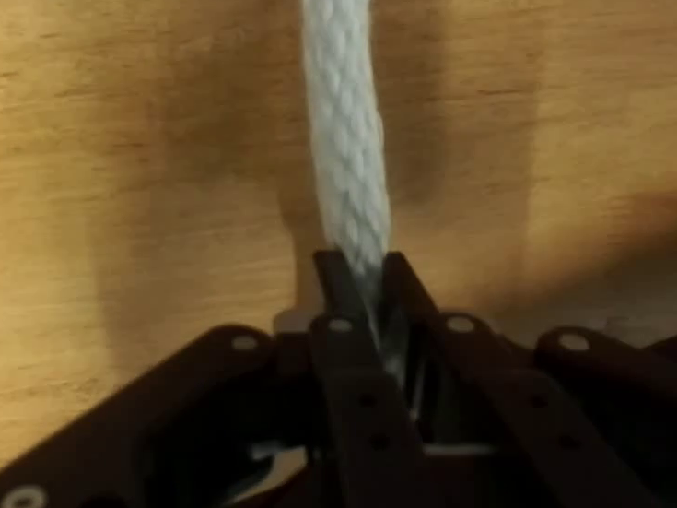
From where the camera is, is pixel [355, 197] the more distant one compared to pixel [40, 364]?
nope

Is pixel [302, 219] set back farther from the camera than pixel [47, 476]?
yep

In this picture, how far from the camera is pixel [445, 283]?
About 22.2 centimeters from the camera.

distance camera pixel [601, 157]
It's about 21.3 centimeters away.

